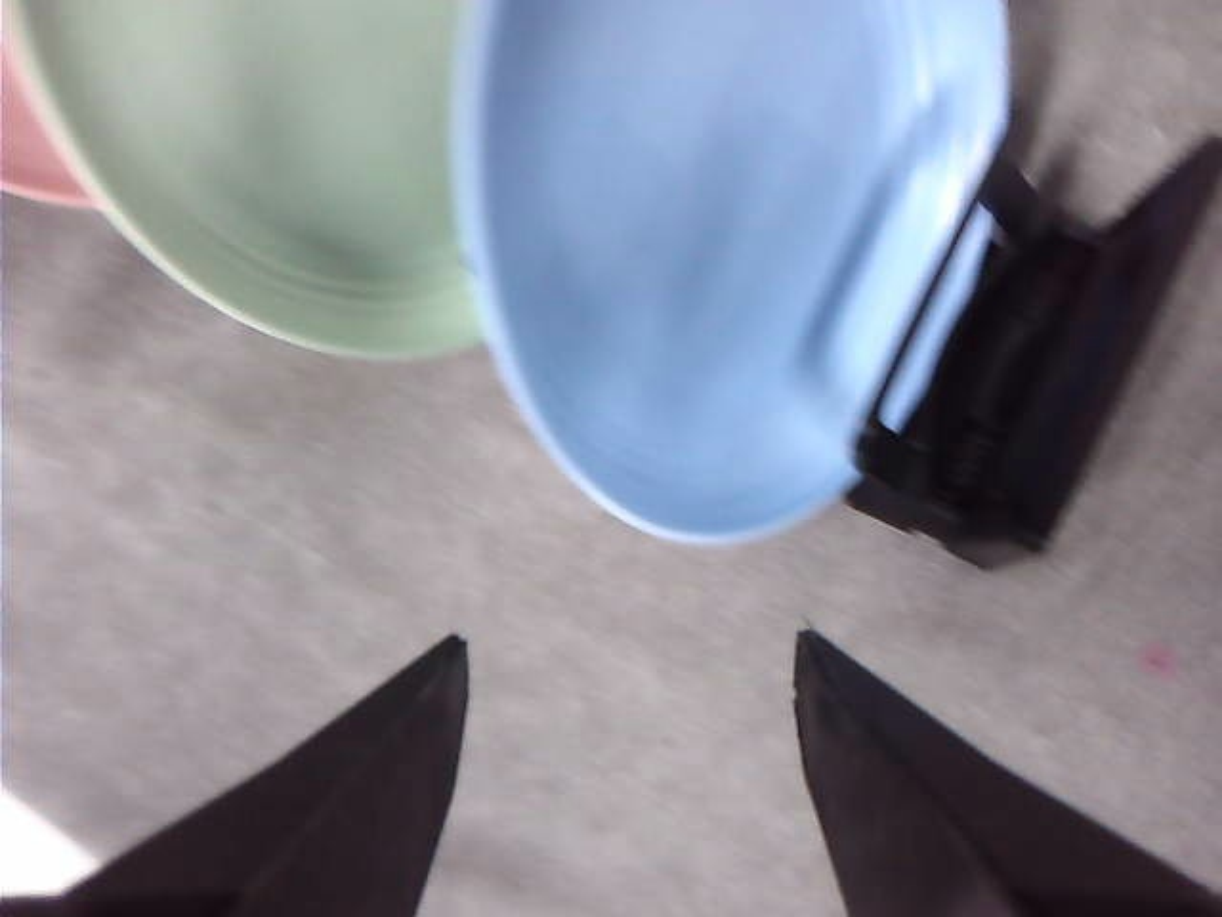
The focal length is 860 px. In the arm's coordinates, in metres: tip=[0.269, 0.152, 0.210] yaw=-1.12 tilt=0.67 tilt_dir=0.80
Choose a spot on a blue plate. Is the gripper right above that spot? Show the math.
Blue plate: pixel (707, 251)
Where the gripper would land: (762, 672)
Gap right in the image ~ -0.005 m
Gap up in the image ~ 0.118 m
Image right, in the arm's axes = (cos(yaw), sin(yaw)) = (cos(-1.12), sin(-1.12)) = (0.436, -0.900)
Image up, in the arm's axes = (-sin(yaw), cos(yaw)) = (0.900, 0.436)
Move = gap right * image right + gap up * image up = -0.005 * (0.436, -0.900) + 0.118 * (0.900, 0.436) = (0.104, 0.056) m
Goal = tip + move = (0.269, 0.152) + (0.104, 0.056) = (0.373, 0.208) m
Length of the move = sqrt(0.104**2 + 0.056**2) = 0.118 m
Lined up (within 0.02 m)? 0.118 >= 0.02, so no
